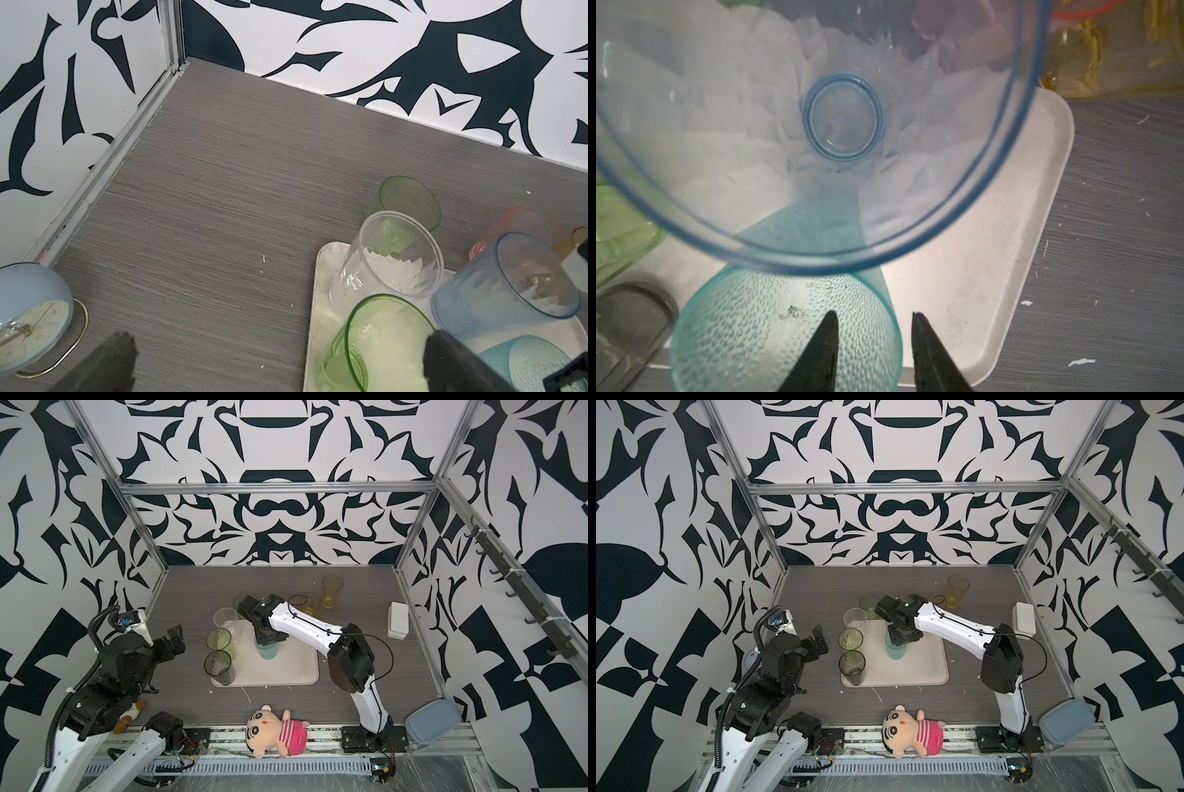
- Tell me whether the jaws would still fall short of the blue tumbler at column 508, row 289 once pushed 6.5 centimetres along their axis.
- Yes.
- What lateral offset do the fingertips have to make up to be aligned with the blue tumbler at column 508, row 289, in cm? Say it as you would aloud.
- Twenty-two centimetres to the right.
